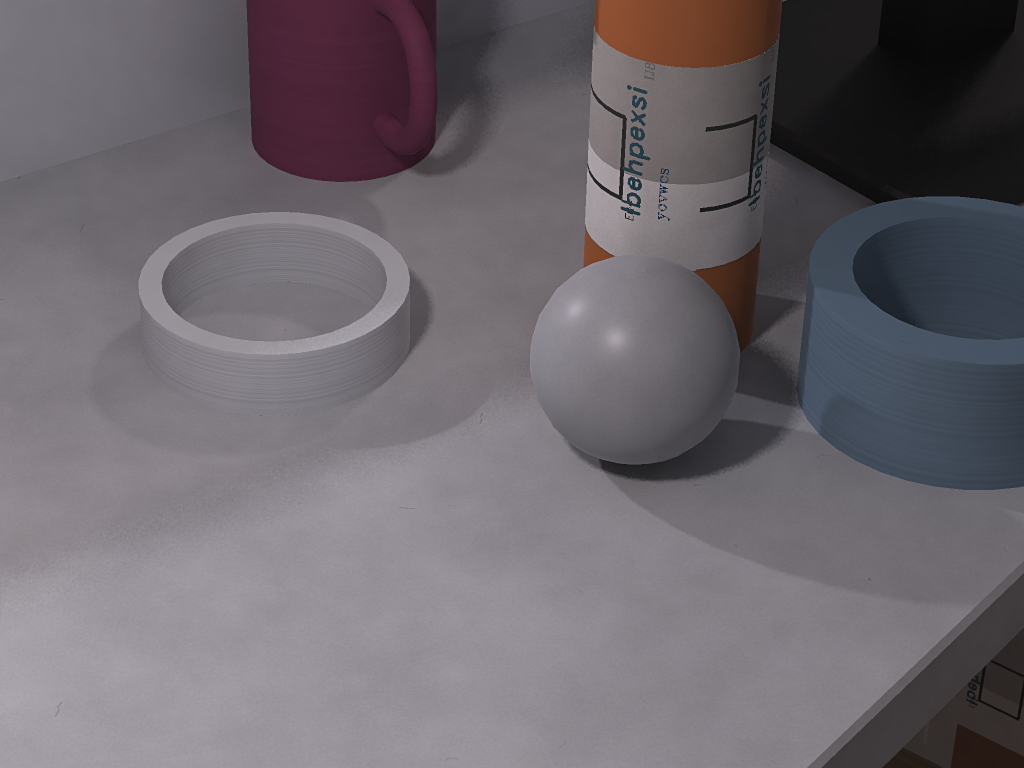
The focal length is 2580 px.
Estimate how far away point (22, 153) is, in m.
0.971
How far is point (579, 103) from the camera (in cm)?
103.4
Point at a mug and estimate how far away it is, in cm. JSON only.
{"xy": [342, 85], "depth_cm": 95.4}
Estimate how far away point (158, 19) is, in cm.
98.0
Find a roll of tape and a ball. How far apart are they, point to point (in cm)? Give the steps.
Roll of tape: at (276, 364), depth: about 83.6 cm
Ball: at (635, 359), depth: about 78.6 cm
Offset in the image plane: about 11.4 cm
Depth offset = 83.6 - 78.6 = 5.0 cm
Total distance = sqrt(offset in the image plane^2 + depth offset^2) = sqrt(11.4^2 + 5.0^2) = 12.4 cm
